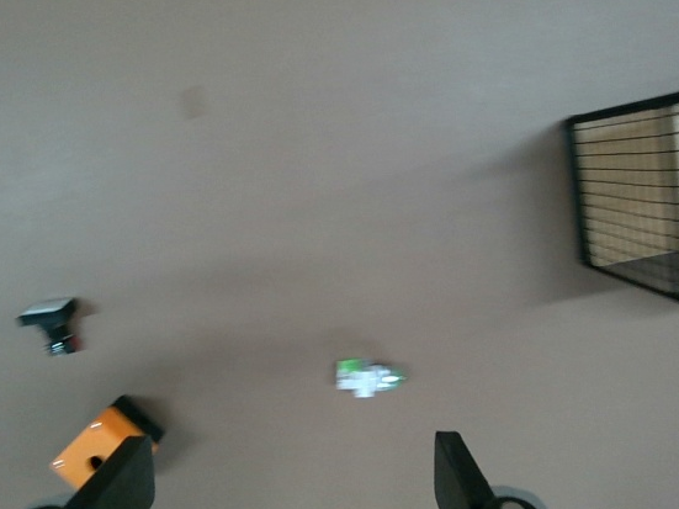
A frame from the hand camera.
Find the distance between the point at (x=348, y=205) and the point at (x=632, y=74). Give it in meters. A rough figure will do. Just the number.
0.31
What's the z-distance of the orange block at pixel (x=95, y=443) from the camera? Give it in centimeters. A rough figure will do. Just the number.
49
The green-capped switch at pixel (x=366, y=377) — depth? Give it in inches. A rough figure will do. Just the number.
20
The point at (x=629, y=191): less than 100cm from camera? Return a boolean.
true
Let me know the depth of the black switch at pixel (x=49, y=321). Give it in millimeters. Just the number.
498
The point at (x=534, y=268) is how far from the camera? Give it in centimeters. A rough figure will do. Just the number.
52
